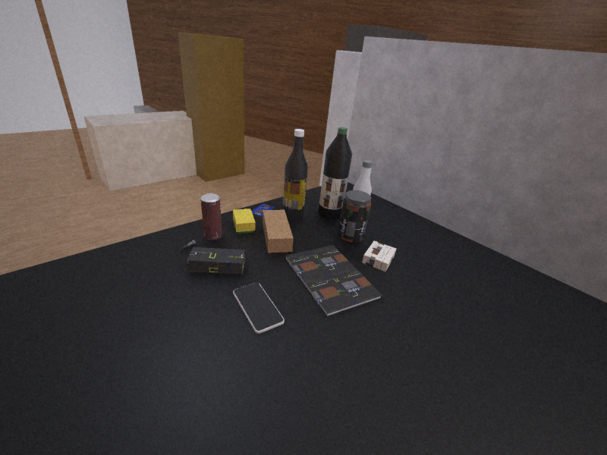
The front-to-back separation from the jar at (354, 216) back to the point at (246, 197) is 186.5 centimeters.
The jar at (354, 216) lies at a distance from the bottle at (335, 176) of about 17.2 centimeters.
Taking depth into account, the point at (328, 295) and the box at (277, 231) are 26.0 centimeters apart.
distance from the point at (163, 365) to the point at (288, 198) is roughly 62.3 centimeters
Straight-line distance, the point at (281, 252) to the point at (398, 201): 59.4 centimeters.
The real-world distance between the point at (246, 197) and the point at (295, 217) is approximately 180.6 centimeters.
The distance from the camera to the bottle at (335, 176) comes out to 102.1 centimeters.
